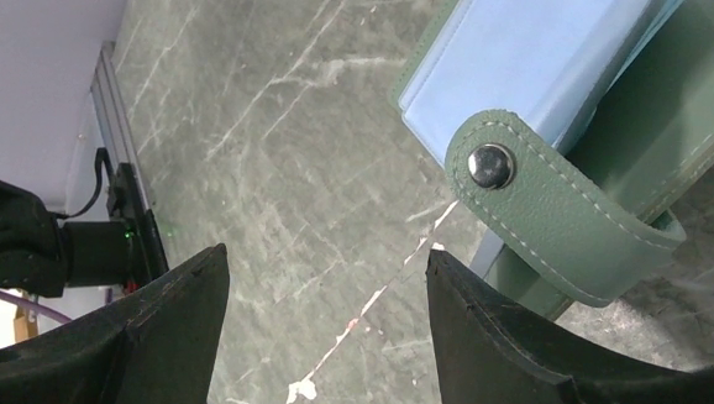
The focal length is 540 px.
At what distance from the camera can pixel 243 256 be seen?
0.364m

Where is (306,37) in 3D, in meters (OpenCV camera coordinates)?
(-0.030, -0.097, 0.315)

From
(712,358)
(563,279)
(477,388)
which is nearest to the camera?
(477,388)

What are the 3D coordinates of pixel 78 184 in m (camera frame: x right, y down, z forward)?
(-0.390, -0.024, 0.737)

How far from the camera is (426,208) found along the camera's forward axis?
236 millimetres

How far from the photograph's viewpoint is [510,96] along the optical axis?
193 mm

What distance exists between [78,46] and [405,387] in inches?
23.93

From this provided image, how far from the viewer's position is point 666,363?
16.1 cm

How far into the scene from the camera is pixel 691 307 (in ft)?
0.511

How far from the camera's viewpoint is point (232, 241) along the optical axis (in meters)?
0.378

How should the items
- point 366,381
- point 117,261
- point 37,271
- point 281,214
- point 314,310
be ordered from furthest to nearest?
point 117,261
point 37,271
point 281,214
point 314,310
point 366,381

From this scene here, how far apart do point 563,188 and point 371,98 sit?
0.167 m

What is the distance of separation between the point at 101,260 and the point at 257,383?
0.231 m

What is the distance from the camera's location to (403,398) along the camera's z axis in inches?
9.62

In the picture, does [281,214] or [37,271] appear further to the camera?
[37,271]

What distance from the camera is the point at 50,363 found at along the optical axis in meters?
0.069

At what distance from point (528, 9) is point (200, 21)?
1.058 feet

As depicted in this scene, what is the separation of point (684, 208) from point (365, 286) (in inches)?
5.85

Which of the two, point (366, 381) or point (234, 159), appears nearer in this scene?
point (366, 381)

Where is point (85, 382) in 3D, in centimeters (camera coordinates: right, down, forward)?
(-3.5, 2.3, 6.8)

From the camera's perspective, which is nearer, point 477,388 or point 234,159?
point 477,388

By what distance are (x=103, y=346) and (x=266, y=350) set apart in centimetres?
27.0

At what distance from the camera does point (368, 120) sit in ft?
0.883
